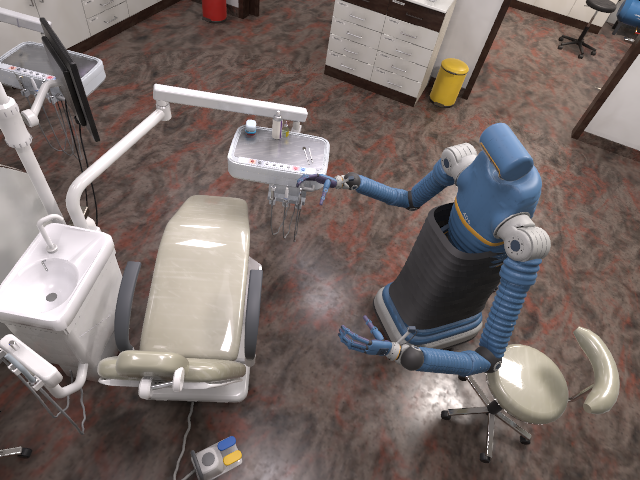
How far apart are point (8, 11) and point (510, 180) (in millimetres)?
2987

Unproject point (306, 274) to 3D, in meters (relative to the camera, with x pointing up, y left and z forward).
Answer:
(-0.213, 0.083, 2.718)

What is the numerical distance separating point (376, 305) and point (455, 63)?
8.302ft

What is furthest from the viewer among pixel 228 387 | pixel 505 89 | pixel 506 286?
pixel 505 89

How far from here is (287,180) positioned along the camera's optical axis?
2267 mm

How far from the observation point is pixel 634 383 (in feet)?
8.347

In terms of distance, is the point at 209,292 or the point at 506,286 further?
the point at 209,292

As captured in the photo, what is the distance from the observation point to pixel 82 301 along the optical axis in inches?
66.55

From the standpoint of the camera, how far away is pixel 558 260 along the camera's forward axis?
3.085m

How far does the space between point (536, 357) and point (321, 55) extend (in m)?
3.569

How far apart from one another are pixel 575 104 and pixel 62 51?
4655 mm

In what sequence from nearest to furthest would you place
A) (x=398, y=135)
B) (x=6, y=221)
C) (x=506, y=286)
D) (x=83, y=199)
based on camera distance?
1. (x=506, y=286)
2. (x=6, y=221)
3. (x=83, y=199)
4. (x=398, y=135)

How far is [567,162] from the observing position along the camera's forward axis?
12.636ft

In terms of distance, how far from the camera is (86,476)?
1891 mm

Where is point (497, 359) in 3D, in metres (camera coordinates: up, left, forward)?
(-0.489, -0.726, 1.804)

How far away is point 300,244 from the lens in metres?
2.862

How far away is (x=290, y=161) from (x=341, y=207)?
0.911 meters

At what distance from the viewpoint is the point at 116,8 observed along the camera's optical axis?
4.040 m

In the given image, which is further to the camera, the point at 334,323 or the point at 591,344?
the point at 334,323

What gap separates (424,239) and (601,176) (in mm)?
2668

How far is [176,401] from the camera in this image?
213.7cm

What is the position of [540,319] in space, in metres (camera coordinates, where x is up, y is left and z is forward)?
(-0.494, -1.371, 2.742)

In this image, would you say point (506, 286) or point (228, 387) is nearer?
point (506, 286)
